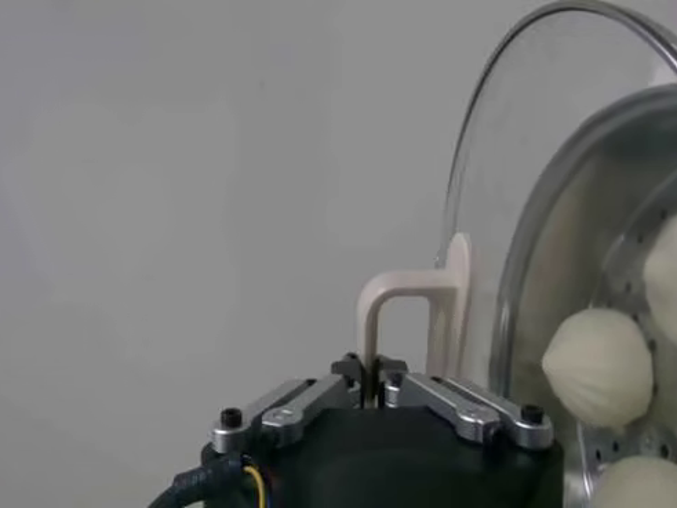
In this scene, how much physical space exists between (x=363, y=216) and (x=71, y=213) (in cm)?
34.5

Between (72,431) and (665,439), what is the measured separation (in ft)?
2.081

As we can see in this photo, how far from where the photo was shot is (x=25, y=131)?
52.3 cm

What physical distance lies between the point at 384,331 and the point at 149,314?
28.4 cm

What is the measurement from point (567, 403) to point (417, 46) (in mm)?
371

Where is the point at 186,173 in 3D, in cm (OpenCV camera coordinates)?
(-17.3, -9.2, 51.9)

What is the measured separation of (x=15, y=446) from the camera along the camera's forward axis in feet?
1.926

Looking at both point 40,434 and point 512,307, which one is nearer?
point 512,307

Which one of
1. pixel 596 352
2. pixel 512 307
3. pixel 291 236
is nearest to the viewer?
pixel 596 352

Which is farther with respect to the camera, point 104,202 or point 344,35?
point 104,202

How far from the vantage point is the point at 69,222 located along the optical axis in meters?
0.537

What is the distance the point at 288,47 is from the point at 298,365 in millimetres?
360

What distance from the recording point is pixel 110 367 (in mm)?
563

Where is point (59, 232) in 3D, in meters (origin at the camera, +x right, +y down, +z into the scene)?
(-0.332, -0.025, 0.539)

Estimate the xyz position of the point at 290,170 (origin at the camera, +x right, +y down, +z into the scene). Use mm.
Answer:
(-54, -93, 510)

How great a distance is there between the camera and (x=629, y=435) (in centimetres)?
28.7

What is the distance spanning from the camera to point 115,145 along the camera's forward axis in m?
0.519

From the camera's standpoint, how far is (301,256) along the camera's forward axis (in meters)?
0.526

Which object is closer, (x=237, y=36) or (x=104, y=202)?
(x=237, y=36)

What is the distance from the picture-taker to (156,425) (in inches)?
22.52

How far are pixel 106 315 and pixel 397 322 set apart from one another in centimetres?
35.4

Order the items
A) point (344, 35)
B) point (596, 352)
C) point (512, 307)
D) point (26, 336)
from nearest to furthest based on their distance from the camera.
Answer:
1. point (596, 352)
2. point (512, 307)
3. point (344, 35)
4. point (26, 336)

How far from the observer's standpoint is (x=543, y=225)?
31.2cm
